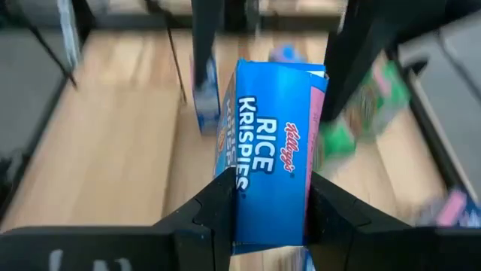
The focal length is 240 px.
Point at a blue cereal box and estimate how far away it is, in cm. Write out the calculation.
Location: (267, 128)
Edge pixels: (250, 250), (278, 63)
Apparent size = √((278 − 250)² + (250 − 63)²) = 189 px
Actual size ≈ 7.4 cm
Depth = focal length × actual size ÷ apparent size = 240 × 7.4 ÷ 189 = 9.4 cm
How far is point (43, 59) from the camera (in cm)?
55.9
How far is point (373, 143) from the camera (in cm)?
46.6
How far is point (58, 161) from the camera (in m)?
0.383
